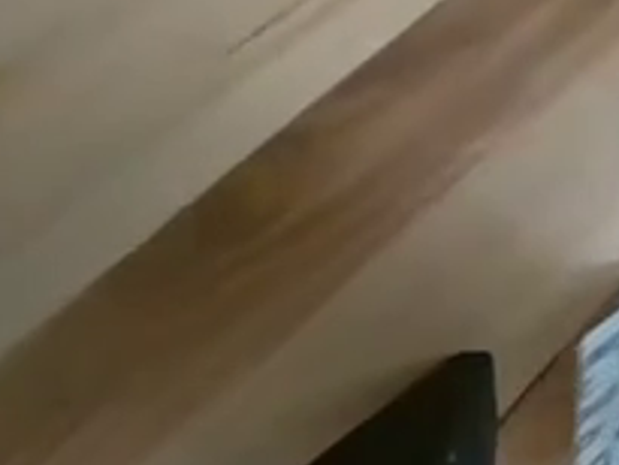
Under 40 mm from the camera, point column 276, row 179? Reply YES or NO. NO
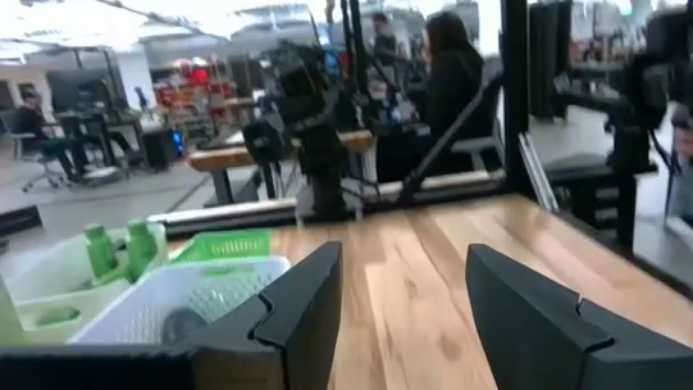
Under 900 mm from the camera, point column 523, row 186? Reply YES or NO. YES
